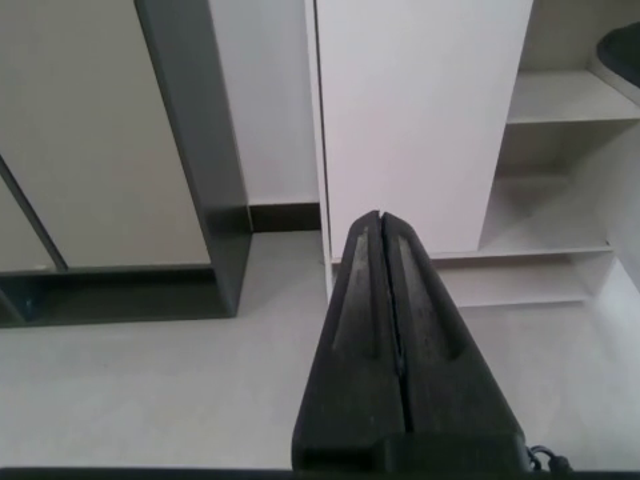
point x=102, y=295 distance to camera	81cm.
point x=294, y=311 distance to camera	80cm.
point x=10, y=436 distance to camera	67cm.
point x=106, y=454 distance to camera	63cm.
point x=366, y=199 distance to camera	63cm.
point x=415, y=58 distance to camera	51cm.
